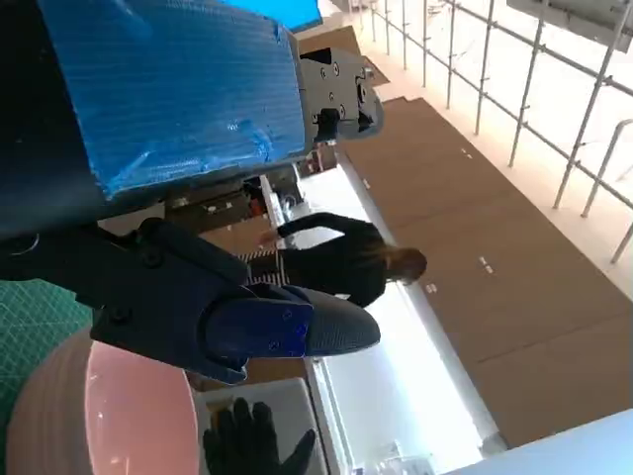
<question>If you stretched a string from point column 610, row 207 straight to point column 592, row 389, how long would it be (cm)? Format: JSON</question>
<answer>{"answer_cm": 159.4}</answer>
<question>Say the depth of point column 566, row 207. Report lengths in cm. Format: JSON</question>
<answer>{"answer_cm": 278.7}</answer>
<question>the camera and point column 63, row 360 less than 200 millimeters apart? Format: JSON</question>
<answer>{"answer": false}</answer>
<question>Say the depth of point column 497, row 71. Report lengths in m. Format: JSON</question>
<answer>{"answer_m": 3.463}</answer>
